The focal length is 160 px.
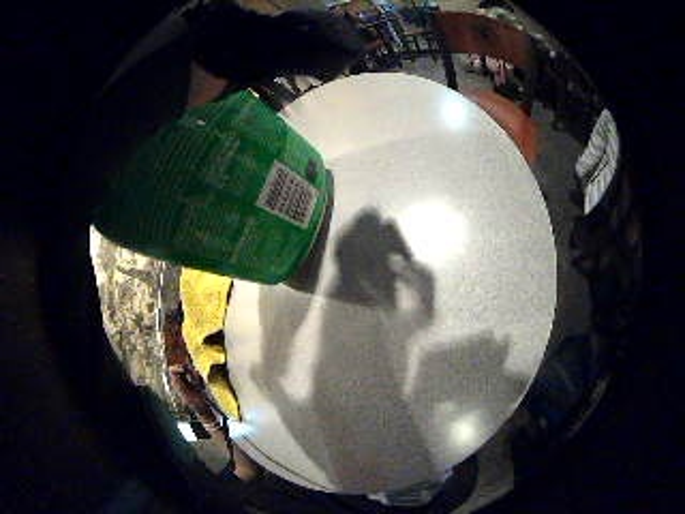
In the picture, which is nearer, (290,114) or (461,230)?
(461,230)

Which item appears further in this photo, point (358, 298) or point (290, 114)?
point (290, 114)

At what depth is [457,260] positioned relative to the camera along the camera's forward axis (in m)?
0.068

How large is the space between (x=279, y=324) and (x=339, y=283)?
2.65 inches

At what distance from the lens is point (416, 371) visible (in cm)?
6.2

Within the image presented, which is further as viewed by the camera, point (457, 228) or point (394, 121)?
point (394, 121)

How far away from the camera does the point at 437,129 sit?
90 mm

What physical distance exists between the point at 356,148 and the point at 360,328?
137mm

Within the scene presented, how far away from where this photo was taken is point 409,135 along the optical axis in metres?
0.101

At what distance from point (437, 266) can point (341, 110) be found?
8.29 inches

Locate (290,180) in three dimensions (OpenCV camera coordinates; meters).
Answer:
(-0.031, -0.036, 0.081)

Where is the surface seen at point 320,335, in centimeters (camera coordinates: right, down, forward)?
(-1.8, 5.7, 9.6)

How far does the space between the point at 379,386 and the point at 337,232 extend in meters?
0.098

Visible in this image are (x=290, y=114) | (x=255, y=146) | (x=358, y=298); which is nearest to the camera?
(x=255, y=146)

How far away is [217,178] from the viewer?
0.050 m

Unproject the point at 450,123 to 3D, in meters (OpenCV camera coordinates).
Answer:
(0.076, -0.092, 0.086)

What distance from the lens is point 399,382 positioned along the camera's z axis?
0.210ft

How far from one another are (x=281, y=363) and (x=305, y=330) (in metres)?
0.042

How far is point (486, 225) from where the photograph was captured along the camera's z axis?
6.3cm

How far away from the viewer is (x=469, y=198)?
7.0 centimetres

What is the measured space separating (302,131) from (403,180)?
19.0cm

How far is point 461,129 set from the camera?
81 mm

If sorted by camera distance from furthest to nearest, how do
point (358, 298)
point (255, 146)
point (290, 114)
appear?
point (290, 114) > point (358, 298) > point (255, 146)
